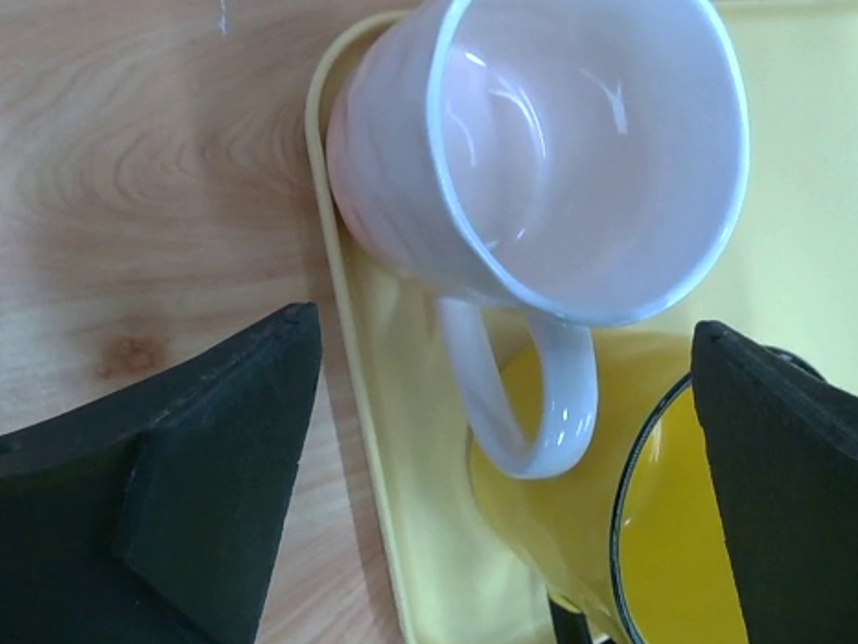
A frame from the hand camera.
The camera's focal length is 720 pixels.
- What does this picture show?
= A white mug and a yellow mug with a dark rim sit in a pale yellow tray on a wood-grain surface, with dark gripper fingers at either side.
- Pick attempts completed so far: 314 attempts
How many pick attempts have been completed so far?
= 314 attempts
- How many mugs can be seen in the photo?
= Two mugs
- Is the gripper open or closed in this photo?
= The gripper is open.
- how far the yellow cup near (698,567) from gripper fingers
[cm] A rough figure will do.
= 13
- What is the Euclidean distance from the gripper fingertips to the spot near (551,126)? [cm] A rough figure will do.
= 11
